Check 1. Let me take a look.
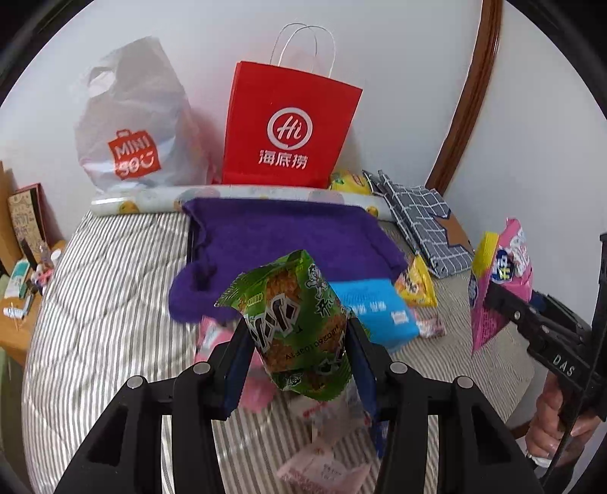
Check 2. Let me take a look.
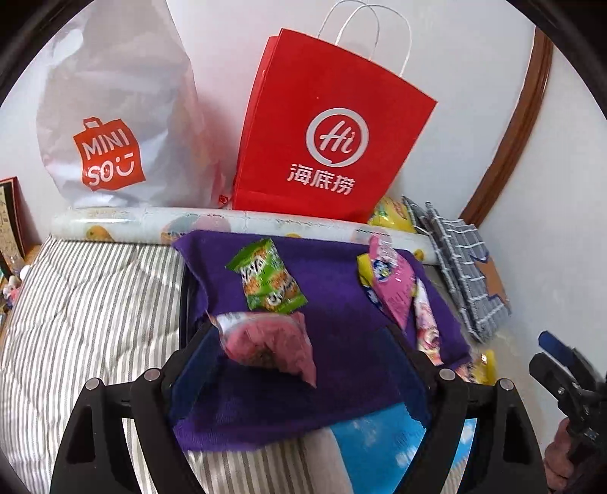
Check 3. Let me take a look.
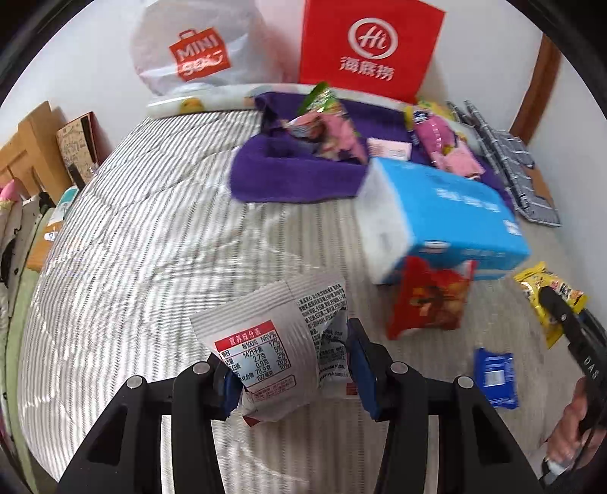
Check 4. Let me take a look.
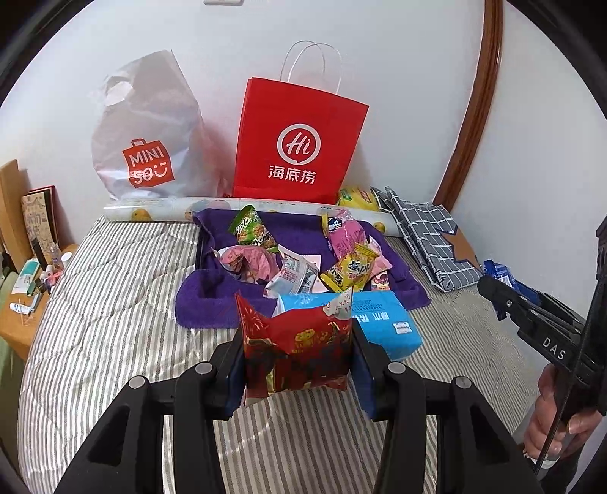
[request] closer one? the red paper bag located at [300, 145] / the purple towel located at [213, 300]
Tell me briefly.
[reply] The purple towel, by the look of it.
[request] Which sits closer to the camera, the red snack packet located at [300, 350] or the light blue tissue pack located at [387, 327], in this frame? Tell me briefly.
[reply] The red snack packet, by the look of it.
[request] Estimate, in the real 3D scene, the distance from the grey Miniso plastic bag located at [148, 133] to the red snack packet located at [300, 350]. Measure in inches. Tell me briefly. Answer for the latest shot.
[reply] ~15.4 in
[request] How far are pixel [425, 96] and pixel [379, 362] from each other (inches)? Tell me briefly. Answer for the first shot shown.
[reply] 29.3 in
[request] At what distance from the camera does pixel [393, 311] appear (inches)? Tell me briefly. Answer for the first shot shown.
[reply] Looks like 9.6 in.
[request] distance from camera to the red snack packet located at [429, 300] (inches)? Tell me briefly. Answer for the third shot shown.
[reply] Somewhere near 4.8 in.
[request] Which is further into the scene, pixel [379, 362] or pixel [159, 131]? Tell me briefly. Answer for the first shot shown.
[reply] Pixel [159, 131], by depth.
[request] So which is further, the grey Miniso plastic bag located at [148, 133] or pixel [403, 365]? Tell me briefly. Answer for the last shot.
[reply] The grey Miniso plastic bag located at [148, 133] is more distant.
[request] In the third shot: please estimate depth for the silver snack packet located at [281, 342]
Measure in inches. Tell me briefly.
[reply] Looks like 3.3 in.
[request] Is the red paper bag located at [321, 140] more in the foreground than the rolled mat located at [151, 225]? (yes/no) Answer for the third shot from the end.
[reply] no
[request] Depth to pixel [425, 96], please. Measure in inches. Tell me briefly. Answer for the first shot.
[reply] Maybe 18.7 in.
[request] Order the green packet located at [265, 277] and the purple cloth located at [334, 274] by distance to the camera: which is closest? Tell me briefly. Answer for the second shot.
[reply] The green packet is nearer.
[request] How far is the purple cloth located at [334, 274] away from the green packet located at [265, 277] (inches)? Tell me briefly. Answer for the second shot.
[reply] My estimate is 4.6 in.
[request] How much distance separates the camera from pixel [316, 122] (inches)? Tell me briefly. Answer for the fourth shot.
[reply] Pixel [316, 122] sits about 14.7 in away.
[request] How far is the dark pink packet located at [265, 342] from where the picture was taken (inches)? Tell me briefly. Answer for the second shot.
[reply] Looks like 6.2 in.
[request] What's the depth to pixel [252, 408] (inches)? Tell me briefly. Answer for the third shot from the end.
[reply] Pixel [252, 408] sits about 6.3 in away.
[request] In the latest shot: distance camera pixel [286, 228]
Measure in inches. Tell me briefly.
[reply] Approximately 16.6 in.
